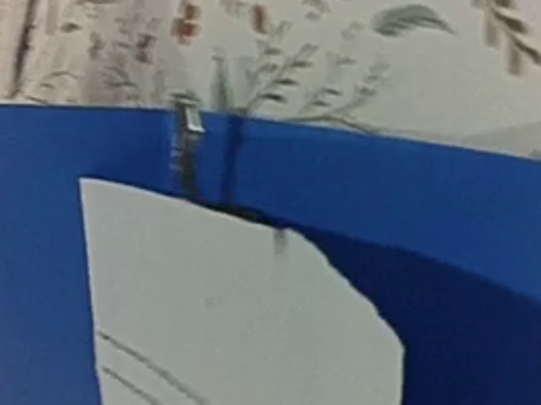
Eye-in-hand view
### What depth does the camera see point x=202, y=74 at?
0.233 m

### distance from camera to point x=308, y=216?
0.183 m

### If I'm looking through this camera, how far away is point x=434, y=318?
0.147 m

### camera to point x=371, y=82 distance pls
0.165 m

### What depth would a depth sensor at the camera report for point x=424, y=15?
0.150 m

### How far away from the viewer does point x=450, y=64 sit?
0.144 m

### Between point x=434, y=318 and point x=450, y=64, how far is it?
0.055 m

